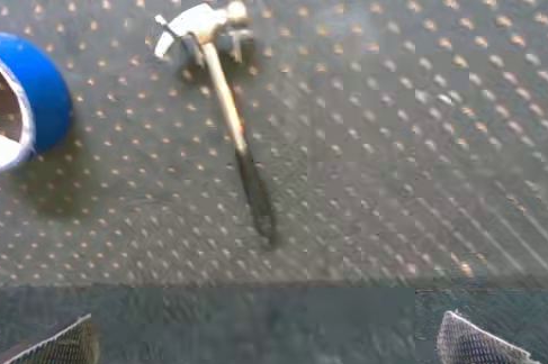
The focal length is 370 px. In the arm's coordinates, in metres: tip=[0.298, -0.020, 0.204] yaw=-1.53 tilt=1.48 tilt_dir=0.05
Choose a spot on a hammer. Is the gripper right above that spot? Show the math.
Hammer: at (232, 112)
Going straight down, the gripper lands: below the image
Offset right in the image ≈ -0.034 m
Offset up in the image ≈ 0.209 m
Image right, in the arm's axes = (cos(yaw), sin(yaw)) = (cos(-1.53), sin(-1.53)) = (0.041, -0.999)
Image up, in the arm's axes = (-sin(yaw), cos(yaw)) = (0.999, 0.041)
Move = offset right * image right + offset up * image up = -0.034 * (0.041, -0.999) + 0.209 * (0.999, 0.041) = (0.207, 0.043) m
Target = tip + move = (0.298, -0.020) + (0.207, 0.043) = (0.505, 0.023) m
Distance to move = sqrt(0.207^2 + 0.043^2) = 0.211 m
Lined up (within 0.02 m)? 0.211 >= 0.02, so no
